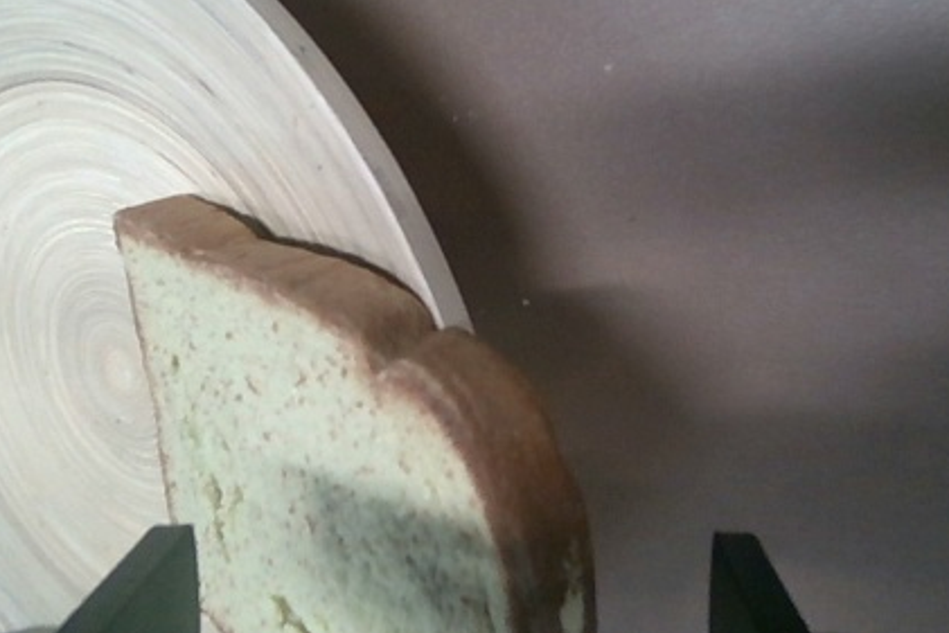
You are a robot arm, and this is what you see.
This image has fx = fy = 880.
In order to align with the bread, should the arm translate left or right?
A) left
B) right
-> A) left
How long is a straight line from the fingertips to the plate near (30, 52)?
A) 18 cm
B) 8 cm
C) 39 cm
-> A) 18 cm
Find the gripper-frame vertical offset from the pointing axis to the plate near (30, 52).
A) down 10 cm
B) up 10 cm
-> B) up 10 cm
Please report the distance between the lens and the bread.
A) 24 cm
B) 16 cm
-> B) 16 cm
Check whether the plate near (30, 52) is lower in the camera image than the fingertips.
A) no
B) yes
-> A) no
